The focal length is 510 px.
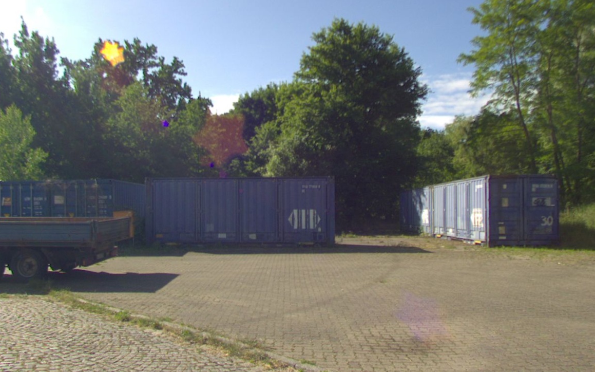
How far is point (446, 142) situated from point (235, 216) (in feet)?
106

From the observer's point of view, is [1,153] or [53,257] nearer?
[53,257]

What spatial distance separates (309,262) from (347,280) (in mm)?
3738

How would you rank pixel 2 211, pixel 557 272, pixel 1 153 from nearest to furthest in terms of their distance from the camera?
pixel 557 272, pixel 2 211, pixel 1 153

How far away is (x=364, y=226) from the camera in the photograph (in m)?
34.9

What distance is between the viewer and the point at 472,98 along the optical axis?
36.0 meters

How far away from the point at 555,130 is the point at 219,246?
2443 centimetres

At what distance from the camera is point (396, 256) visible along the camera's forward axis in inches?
645

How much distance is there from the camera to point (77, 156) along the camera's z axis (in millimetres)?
36513

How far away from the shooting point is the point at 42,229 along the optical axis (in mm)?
10667

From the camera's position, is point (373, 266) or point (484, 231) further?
point (484, 231)

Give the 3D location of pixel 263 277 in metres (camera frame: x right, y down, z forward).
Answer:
(-0.80, 2.06, 11.80)

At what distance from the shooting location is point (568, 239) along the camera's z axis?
19.6 meters

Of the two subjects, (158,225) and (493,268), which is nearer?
(493,268)

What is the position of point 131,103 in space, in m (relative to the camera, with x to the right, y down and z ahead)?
(-13.59, -6.60, 41.12)

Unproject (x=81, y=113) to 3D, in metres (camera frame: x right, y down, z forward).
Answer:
(-17.17, -5.58, 39.59)

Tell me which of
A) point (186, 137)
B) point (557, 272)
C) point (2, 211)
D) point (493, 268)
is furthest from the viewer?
point (186, 137)

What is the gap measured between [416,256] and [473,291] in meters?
6.56

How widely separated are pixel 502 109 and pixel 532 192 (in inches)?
746

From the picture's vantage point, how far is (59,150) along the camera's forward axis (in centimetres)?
3714

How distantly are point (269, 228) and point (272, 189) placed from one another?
4.66 ft

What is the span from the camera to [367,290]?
9.87 meters

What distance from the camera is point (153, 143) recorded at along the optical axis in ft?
133
